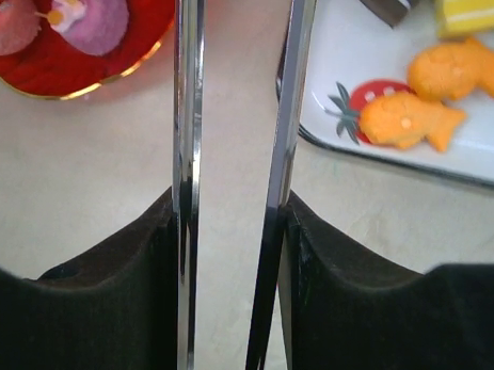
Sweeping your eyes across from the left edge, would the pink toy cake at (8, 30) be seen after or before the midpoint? before
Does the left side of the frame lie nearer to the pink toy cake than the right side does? yes
